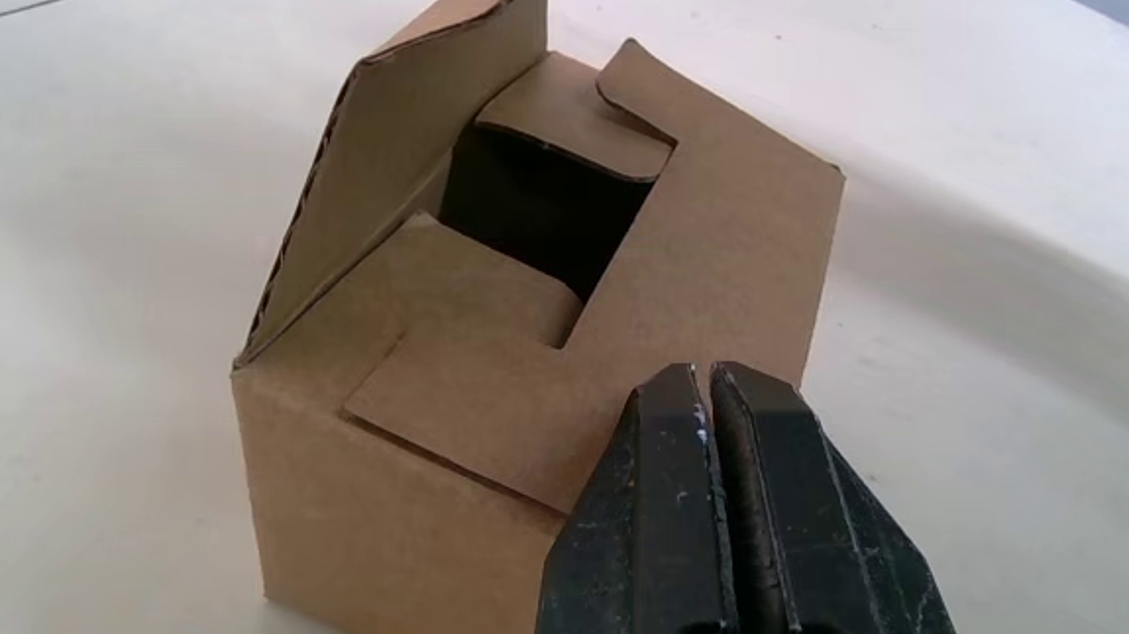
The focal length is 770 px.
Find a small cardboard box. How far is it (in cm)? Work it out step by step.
Location: (491, 167)
Endpoints: (265, 589), (694, 85)
Span in the image = √((694 − 265)² + (589 − 85)²) = 662 px
True span ≈ 12.3 cm
Depth = focal length × true span ÷ span in the image = 770 × 12.3 ÷ 662 = 14.3 cm
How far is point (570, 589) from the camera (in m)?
0.061
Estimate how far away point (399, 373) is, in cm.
9.6
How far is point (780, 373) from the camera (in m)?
0.115
